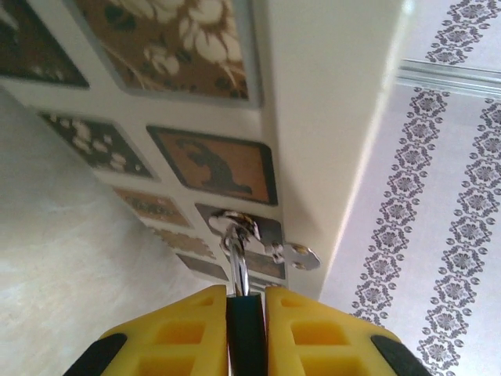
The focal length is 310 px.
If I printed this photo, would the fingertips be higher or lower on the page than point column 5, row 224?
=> lower
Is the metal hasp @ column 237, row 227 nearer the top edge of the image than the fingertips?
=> yes
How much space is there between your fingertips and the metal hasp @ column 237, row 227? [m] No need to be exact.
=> 0.02
